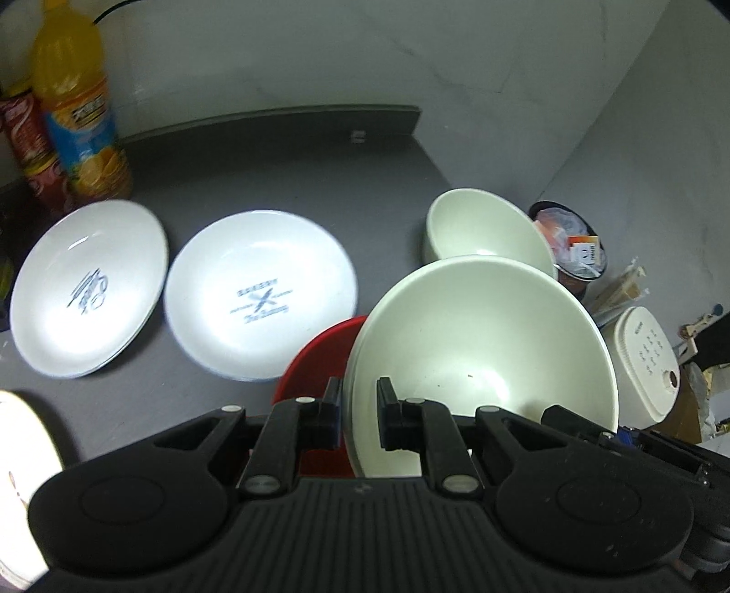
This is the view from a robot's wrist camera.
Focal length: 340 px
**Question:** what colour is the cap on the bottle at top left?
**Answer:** yellow

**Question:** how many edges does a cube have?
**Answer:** A cube has 12 edges.

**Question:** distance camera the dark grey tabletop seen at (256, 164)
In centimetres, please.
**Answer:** 39.5

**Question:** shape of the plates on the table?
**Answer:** round

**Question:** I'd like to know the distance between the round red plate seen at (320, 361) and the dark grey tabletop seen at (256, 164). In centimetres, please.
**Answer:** 29.2

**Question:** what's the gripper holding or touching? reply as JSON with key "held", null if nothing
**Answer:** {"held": "off-white bowl"}

